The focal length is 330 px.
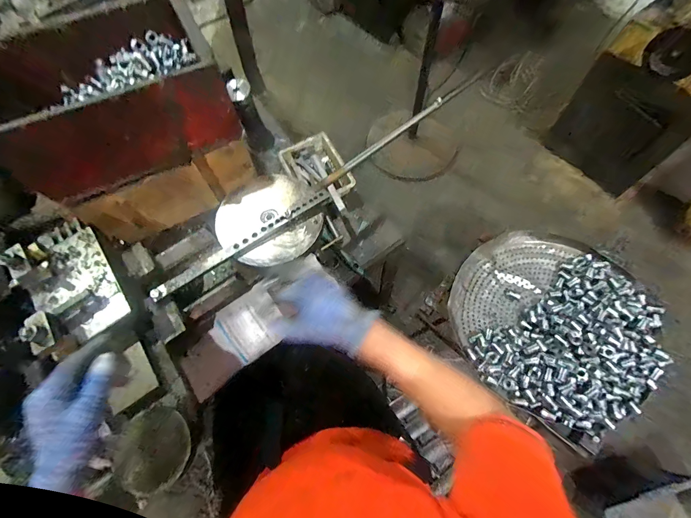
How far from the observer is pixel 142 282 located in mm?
571

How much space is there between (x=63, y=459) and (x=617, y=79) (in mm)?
2054

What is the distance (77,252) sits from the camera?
52.1 cm

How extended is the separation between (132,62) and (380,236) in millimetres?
575

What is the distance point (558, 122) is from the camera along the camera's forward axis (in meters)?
1.700

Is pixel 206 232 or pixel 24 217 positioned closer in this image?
pixel 206 232

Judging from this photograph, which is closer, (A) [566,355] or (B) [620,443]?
(A) [566,355]

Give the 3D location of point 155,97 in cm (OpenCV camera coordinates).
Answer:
(-30.8, -26.2, 54.0)

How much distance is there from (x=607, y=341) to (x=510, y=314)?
0.168 m

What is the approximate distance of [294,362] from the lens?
2.156 feet

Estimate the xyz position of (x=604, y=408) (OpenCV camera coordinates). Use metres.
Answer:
(0.461, 0.267, 0.592)

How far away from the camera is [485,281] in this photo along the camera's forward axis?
29.25 inches

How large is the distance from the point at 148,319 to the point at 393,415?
484 mm

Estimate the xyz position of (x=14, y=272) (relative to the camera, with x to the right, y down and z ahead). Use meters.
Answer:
(-0.470, 0.019, 0.472)

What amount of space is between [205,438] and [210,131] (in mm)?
560

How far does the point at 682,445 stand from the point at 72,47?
221.6cm

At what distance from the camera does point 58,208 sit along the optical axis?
28.00 inches

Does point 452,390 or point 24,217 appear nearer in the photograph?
point 452,390

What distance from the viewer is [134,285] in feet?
1.841

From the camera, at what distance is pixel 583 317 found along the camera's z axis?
635mm

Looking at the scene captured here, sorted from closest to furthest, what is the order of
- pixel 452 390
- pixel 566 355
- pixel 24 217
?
1. pixel 452 390
2. pixel 566 355
3. pixel 24 217

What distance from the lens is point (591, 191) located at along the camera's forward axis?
62.36 inches

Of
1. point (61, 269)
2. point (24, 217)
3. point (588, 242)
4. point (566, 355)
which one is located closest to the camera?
point (61, 269)
